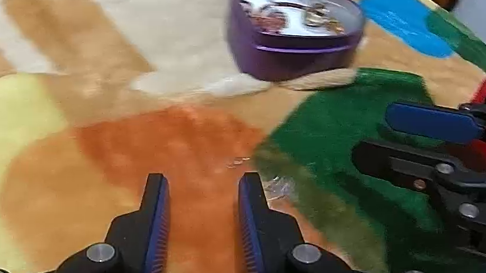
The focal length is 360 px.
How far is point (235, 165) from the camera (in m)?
0.171
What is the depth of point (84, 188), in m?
0.129
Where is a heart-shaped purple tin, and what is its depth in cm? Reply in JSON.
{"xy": [265, 56], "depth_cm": 21.1}
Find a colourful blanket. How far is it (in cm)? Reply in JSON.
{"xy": [33, 50], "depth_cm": 20.0}
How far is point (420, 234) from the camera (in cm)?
16.1
